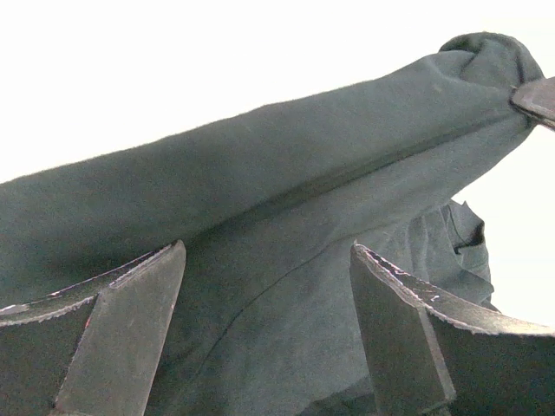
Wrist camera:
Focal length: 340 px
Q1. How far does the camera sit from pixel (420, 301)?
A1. ~0.084 m

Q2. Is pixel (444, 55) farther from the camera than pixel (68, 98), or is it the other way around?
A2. Pixel (444, 55)

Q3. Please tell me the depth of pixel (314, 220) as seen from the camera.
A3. ~0.188 m

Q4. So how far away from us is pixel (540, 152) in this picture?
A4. ~0.379 m

